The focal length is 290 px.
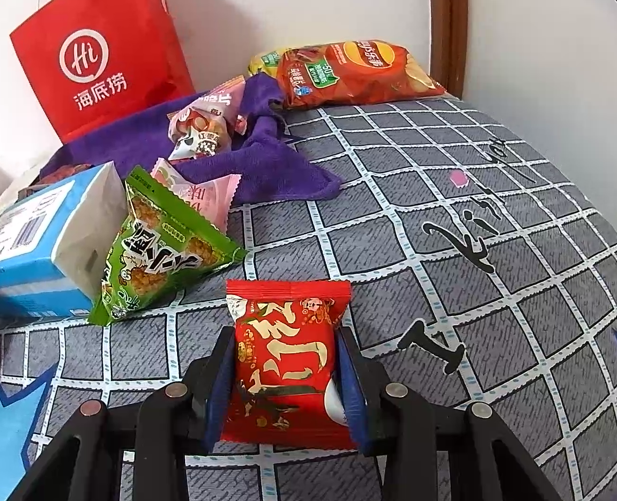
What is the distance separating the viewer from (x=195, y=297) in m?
0.14

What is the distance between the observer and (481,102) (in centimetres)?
42.1

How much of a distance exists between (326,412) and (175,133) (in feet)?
0.71

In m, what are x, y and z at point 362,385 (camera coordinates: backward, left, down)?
(-0.079, -0.016, 0.040)

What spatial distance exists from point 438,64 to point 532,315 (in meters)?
0.54

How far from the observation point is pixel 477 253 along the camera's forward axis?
14.3 centimetres

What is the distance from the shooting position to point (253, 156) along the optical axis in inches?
6.85

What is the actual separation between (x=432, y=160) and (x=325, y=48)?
0.668 ft

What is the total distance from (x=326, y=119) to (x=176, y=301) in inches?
8.75

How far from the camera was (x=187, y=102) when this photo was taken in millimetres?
313

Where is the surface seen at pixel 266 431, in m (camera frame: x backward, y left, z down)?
(-0.089, 0.014, 0.065)

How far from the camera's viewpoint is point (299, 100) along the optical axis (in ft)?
0.92

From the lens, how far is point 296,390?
0.297 ft

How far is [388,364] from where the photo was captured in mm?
111

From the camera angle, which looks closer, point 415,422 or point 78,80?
point 415,422

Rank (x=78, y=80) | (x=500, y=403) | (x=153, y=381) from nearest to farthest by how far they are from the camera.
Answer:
1. (x=500, y=403)
2. (x=153, y=381)
3. (x=78, y=80)

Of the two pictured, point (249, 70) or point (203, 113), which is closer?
point (203, 113)

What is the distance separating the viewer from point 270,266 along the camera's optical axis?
155 mm

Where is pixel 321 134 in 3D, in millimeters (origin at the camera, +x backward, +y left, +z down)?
(-250, -13, -105)

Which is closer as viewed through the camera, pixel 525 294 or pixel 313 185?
pixel 525 294

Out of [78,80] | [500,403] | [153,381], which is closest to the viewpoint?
[500,403]

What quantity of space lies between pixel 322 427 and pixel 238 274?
9.2 cm

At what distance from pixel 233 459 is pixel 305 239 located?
0.12 m
